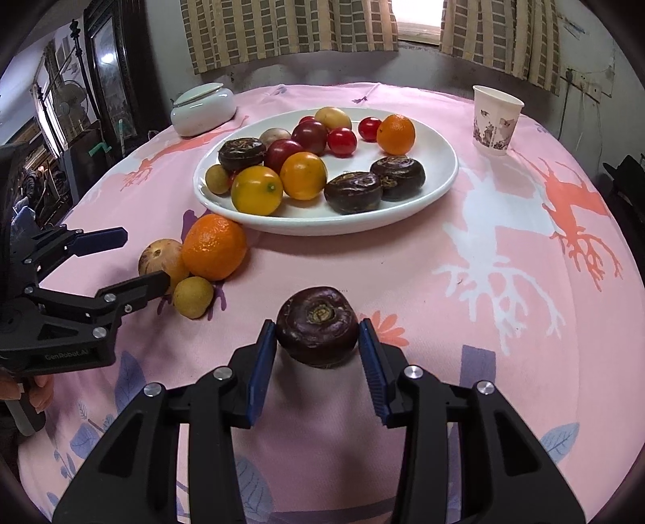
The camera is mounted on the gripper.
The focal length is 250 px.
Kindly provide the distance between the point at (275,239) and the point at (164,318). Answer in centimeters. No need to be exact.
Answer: 10 centimeters
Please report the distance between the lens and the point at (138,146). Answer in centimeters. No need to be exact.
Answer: 107 centimeters
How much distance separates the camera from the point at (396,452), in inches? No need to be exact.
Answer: 4 inches
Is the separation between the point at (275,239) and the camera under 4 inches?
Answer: no
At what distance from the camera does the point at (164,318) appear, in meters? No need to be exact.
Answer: 0.15 meters
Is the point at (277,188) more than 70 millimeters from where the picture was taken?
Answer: yes
